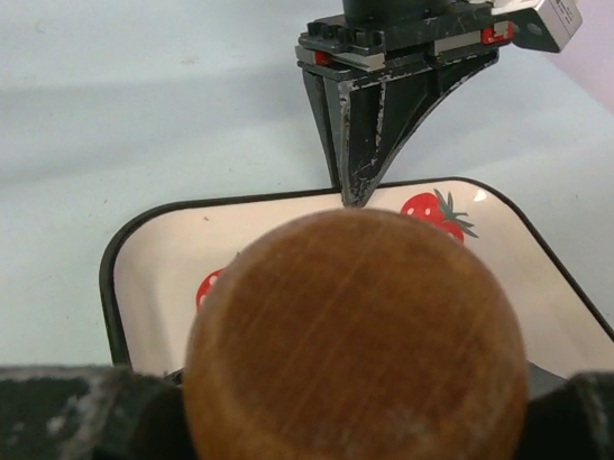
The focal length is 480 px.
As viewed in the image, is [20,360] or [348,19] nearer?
[20,360]

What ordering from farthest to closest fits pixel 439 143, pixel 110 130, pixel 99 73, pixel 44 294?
1. pixel 439 143
2. pixel 99 73
3. pixel 110 130
4. pixel 44 294

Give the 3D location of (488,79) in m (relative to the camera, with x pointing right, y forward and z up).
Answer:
(0.196, 0.498, 0.162)

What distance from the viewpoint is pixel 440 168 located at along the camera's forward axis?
364 mm

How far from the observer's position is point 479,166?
1.249 ft

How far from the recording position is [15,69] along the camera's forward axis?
0.31m

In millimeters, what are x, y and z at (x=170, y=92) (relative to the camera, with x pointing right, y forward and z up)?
(-89, 333, 91)

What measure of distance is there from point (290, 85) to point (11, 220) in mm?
215

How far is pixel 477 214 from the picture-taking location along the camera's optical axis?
330 mm

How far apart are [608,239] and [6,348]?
399 mm

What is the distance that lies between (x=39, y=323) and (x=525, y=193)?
1.103ft

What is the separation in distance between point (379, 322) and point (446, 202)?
283 millimetres

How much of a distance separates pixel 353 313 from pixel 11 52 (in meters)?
0.34

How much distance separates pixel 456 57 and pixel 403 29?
41 millimetres

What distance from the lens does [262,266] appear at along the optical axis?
2.78 inches

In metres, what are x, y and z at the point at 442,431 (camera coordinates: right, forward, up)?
(0.016, 0.053, -0.023)

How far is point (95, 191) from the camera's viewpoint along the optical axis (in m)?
0.26

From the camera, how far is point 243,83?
14.27 inches

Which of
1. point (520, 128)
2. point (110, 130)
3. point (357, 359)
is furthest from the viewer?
point (520, 128)

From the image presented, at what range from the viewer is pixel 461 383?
56mm

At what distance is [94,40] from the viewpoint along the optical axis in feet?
1.14

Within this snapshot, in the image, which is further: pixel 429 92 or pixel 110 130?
pixel 110 130

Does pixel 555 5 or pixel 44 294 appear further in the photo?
pixel 555 5
